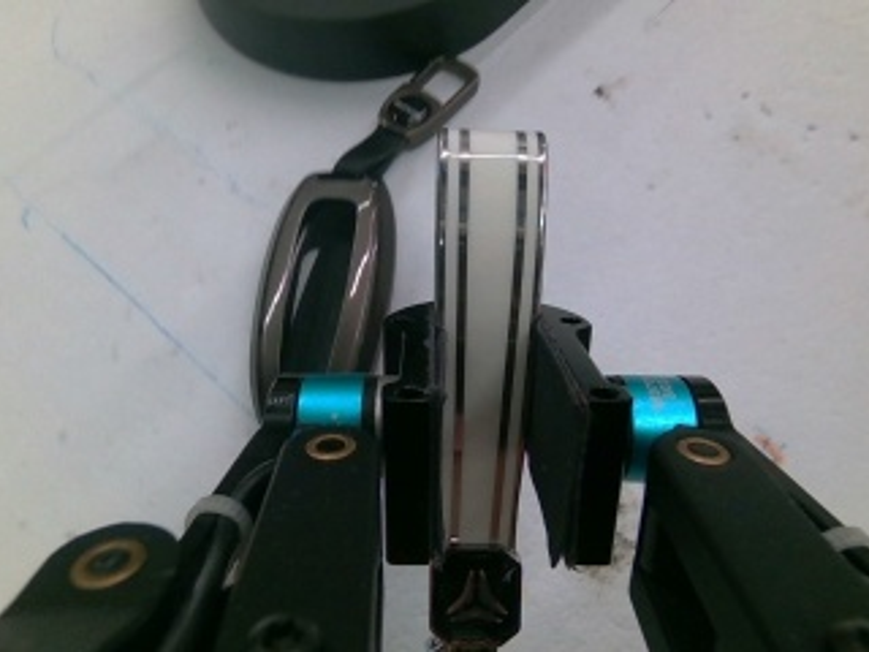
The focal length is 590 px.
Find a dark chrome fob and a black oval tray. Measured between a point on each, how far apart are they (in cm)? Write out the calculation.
Dark chrome fob: at (324, 281), depth ≈ 18.3 cm
Black oval tray: at (348, 42), depth ≈ 21.0 cm
Offset in the image plane ≈ 8.8 cm
Depth offset = 21.0 - 18.3 = 2.7 cm
Total distance = √(offset in the image plane² + depth offset²) = √(8.8² + 2.7²) = 9.2 cm
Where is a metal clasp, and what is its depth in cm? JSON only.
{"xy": [438, 93], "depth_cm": 22.3}
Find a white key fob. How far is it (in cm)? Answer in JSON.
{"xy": [492, 205], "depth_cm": 9.0}
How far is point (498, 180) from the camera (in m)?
0.089
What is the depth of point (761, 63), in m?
0.219
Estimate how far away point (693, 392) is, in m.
0.082
